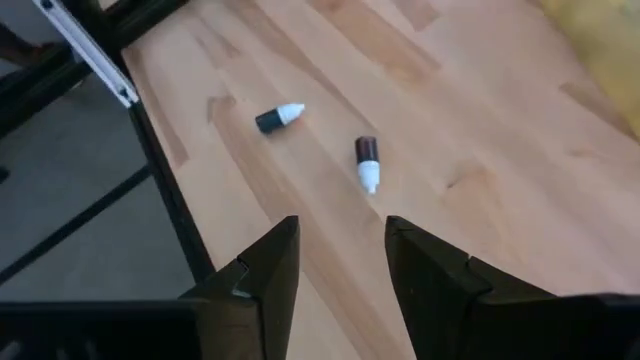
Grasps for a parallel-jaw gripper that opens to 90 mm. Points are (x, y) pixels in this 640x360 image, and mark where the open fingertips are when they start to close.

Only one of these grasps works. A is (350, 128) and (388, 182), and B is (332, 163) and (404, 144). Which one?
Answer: B

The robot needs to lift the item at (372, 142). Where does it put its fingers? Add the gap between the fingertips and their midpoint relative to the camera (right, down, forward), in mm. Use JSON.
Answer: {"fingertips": [[346, 171], [393, 164]], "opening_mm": 40, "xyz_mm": [44, -8, 275]}

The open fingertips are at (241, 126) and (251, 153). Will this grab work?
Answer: No

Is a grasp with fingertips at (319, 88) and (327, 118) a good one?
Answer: No

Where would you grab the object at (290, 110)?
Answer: [[253, 108], [305, 137]]

